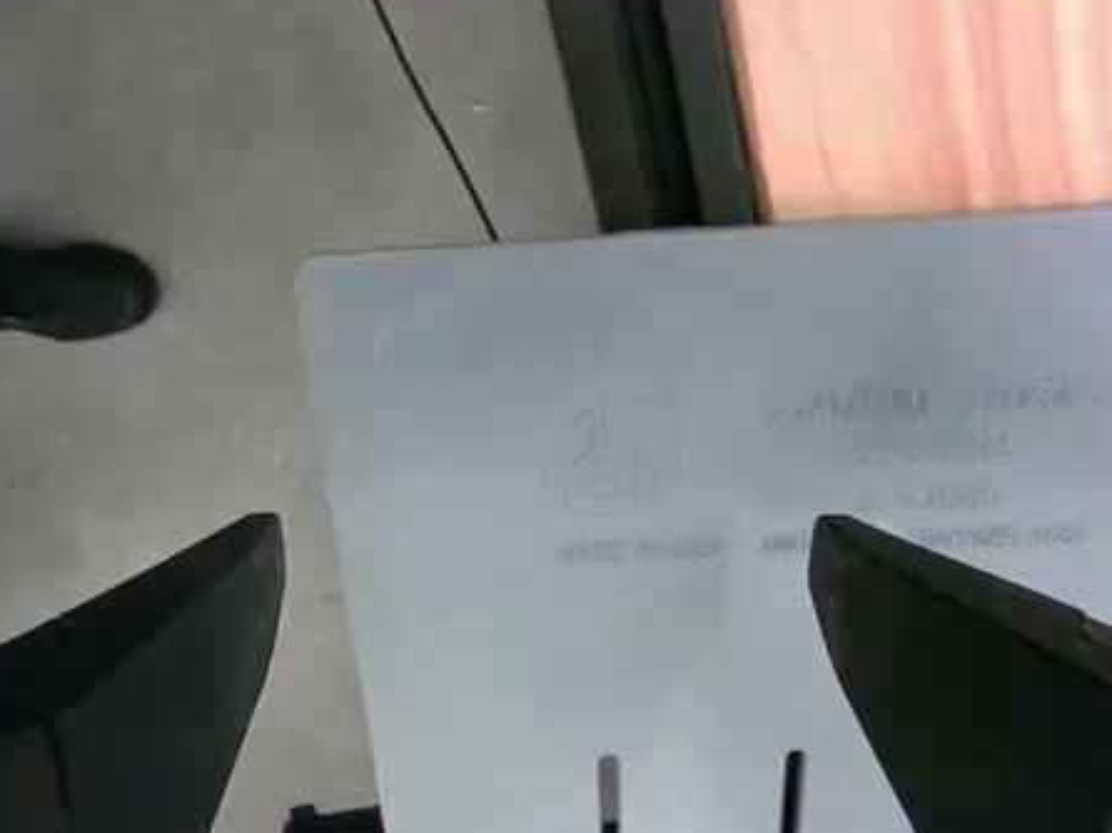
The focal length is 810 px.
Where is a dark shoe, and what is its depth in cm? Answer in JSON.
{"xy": [71, 293], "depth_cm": 92.2}
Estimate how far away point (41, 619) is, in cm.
115.5
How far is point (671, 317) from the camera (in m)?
0.10
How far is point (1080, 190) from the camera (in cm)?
10.9
